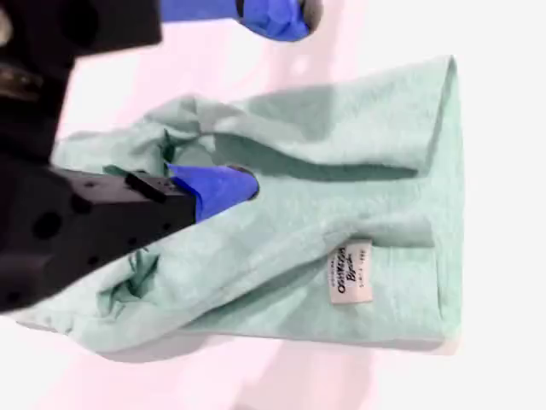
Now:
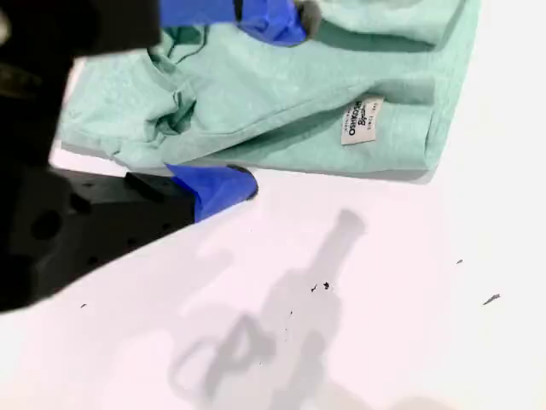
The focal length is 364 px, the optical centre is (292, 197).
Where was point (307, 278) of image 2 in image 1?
out of view
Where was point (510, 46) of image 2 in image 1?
[531, 150]
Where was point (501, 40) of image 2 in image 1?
[517, 145]
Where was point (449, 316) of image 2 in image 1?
out of view
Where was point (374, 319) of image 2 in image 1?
out of view
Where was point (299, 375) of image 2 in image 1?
out of view
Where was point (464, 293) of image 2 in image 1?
out of view
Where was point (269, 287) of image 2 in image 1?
out of view
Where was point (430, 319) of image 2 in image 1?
out of view
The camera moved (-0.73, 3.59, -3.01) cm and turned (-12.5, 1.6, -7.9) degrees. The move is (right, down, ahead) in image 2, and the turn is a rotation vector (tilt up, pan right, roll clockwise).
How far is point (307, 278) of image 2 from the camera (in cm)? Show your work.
In image 1: out of view, so can't triangulate
Depth by eye: about 18.6 cm
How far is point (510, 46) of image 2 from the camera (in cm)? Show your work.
In image 1: (531, 150)
Lens distortion: too large to triangulate
Depth by eye: about 16.4 cm
